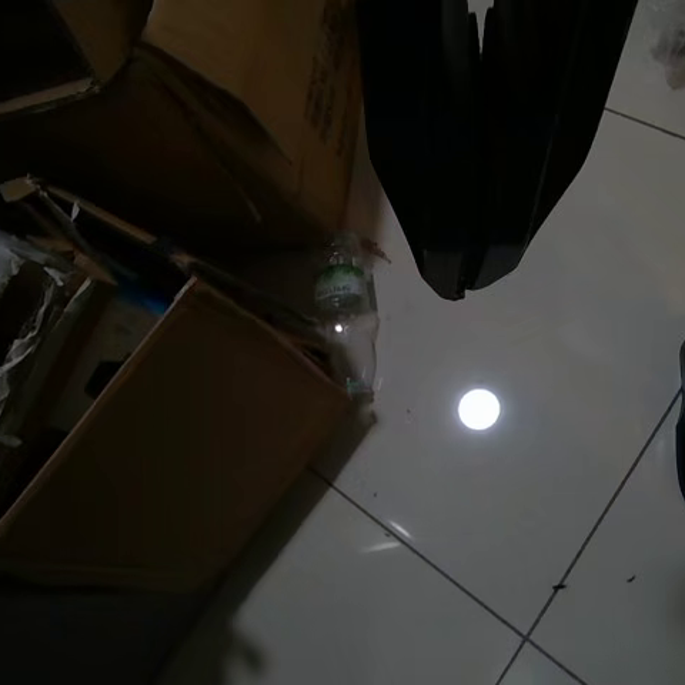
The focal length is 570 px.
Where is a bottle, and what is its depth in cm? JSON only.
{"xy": [344, 293], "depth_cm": 67.9}
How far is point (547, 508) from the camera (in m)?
0.602
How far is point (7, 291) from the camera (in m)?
0.339
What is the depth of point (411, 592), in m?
0.614
